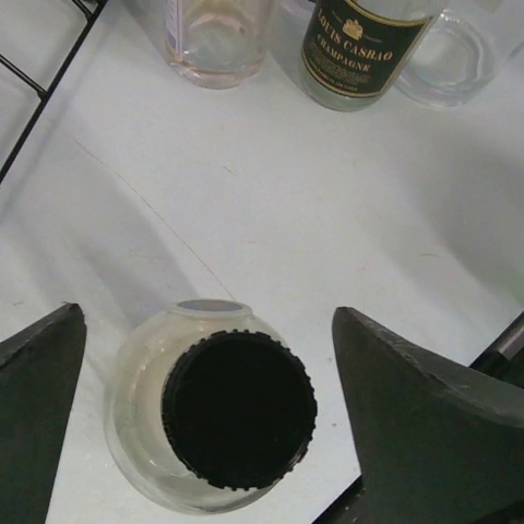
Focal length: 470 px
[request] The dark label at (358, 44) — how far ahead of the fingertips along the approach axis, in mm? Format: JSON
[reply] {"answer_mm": 239}
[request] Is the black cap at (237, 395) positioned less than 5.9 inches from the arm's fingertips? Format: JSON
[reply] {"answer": true}
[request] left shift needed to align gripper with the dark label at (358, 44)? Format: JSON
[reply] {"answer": false}
